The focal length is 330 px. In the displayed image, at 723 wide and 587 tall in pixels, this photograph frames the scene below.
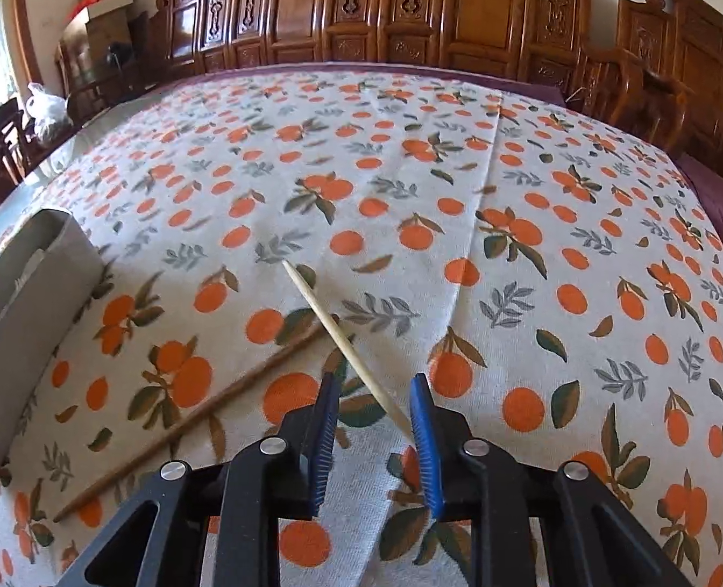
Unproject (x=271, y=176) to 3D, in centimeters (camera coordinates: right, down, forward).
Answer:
(-7.5, -9.8, 25.7)

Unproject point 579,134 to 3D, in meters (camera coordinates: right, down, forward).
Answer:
(0.273, -0.205, 0.319)

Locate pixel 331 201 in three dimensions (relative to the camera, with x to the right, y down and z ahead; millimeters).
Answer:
(-21, -65, 227)

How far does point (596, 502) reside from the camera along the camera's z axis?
0.048m

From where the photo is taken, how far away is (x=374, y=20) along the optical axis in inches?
34.18

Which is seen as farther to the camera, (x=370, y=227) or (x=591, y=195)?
(x=591, y=195)

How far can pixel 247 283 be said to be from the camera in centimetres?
18.3

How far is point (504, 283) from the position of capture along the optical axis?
173 millimetres

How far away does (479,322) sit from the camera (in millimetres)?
159

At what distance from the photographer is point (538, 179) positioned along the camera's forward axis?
24.3cm

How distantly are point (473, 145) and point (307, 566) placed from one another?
330mm

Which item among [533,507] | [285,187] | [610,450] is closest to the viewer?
[533,507]

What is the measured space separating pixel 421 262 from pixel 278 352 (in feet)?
0.304

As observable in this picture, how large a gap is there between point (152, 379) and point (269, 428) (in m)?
0.074

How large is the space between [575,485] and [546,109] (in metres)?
0.494

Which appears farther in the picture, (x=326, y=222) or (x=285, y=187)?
(x=285, y=187)

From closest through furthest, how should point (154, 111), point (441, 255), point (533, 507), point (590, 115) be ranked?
point (533, 507) → point (441, 255) → point (154, 111) → point (590, 115)

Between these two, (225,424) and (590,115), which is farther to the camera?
(590,115)

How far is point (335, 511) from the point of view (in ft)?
0.354

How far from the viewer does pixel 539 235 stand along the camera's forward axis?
0.647 feet

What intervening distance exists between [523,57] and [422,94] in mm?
753

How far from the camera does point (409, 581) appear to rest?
8.7cm

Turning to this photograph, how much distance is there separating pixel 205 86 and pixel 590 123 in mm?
727
